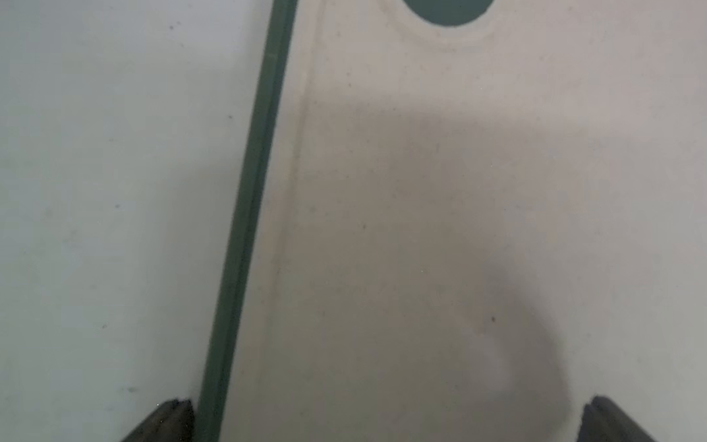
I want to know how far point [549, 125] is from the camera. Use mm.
103 mm
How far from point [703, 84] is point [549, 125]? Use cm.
4.4 cm
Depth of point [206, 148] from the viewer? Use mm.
103 mm
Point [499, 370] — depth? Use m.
0.106 m
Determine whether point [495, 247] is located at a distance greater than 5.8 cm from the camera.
yep
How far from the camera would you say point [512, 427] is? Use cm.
10.7 cm
